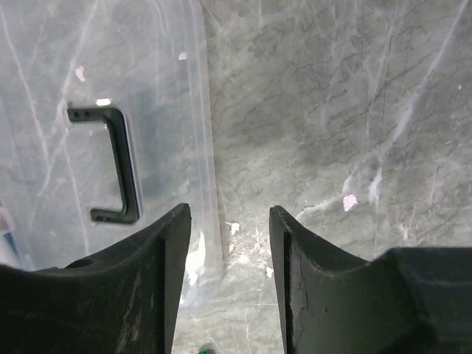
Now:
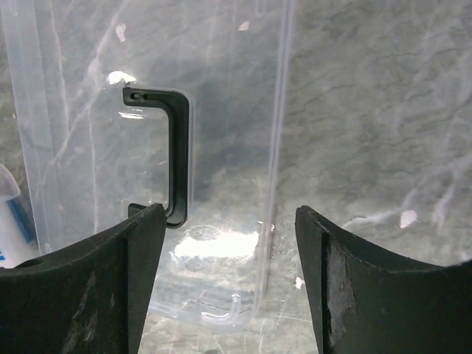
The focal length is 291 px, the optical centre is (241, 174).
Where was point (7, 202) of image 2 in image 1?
[4, 235]
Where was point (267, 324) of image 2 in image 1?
[249, 312]
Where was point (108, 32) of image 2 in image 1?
[69, 75]
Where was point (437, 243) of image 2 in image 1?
[378, 220]
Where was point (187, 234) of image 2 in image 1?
hidden
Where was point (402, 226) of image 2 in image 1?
[345, 209]
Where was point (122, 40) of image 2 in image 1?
[82, 80]
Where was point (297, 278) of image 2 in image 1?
[267, 268]
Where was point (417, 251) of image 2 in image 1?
[362, 229]
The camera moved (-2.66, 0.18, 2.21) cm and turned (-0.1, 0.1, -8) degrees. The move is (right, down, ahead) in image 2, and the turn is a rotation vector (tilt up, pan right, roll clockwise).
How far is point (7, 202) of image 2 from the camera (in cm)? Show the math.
Same point in image 1: (4, 235)
Lens distortion: small
Without the rotation = (4, 235) rotated by (0.1, -0.1, 8) degrees = (-3, 201)
Shift in x = -3 - 7 = -10 px
Pixels from centre = -3 - 241 = -244 px
Depth = (focal length * move right - pixels from centre * move ahead) / shift = (291 * (-2.66) - (-244) * 2.21) / (-10) = (-774.06 - (-539.24)) / (-10) = -234.82 / (-10) = 23.5 cm
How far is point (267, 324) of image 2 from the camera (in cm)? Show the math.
Same point in image 1: (249, 312)
Lens distortion: small
Without the rotation = (249, 312) rotated by (0.1, -0.1, 8) degrees = (229, 311)
Shift in x = 229 - 267 = -38 px
Pixels from centre = 229 - 241 = -12 px
Depth = (focal length * move right - pixels from centre * move ahead) / shift = (291 * (-2.66) - (-12) * 2.21) / (-38) = (-774.06 - (-26.52)) / (-38) = -747.54 / (-38) = 19.7 cm
